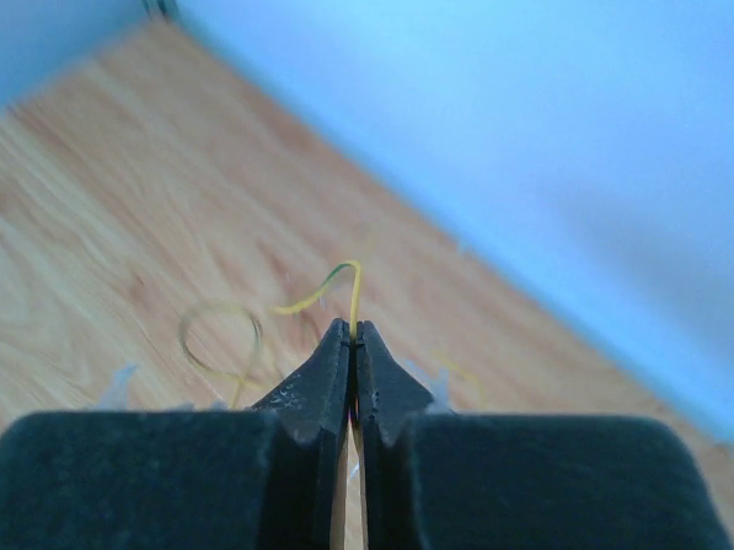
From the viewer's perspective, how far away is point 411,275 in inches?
17.58

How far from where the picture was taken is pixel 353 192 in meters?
0.483

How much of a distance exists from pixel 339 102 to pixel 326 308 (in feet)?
0.730

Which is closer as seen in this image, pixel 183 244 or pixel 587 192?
pixel 587 192

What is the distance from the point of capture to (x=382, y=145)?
19.61 inches

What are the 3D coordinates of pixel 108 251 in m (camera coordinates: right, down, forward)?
(-0.247, -0.023, 0.450)

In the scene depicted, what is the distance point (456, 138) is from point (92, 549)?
1.352 feet

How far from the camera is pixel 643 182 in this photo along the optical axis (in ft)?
1.007

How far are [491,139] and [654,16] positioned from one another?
150 mm

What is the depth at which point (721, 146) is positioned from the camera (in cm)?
25.7

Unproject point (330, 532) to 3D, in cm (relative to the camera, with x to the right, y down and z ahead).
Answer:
(-0.5, 3.5, 6.5)

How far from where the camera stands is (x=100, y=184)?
47.9 centimetres

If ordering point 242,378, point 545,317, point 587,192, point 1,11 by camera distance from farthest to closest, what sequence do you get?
point 1,11 → point 545,317 → point 242,378 → point 587,192

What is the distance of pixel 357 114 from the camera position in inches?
19.39

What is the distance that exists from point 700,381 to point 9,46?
30.27 inches

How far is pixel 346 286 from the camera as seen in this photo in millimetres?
441

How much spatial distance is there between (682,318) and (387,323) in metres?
0.230

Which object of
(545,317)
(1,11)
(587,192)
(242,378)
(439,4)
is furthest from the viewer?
(1,11)

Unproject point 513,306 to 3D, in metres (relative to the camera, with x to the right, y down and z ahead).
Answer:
(0.133, 0.028, 0.437)

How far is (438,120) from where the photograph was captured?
40.8cm

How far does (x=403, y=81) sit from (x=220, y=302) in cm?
25.2

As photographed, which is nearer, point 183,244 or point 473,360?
point 473,360
